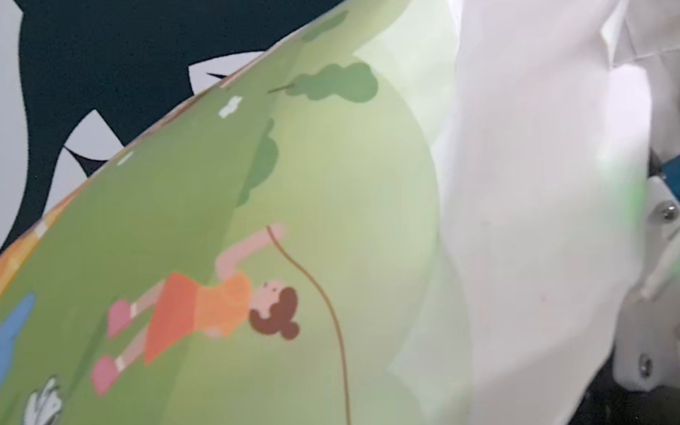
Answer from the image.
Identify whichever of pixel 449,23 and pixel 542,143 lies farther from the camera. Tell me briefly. pixel 449,23
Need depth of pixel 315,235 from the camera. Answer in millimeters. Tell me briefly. That's 136 mm.
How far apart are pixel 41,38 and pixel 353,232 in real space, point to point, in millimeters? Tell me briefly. About 325 mm apart.
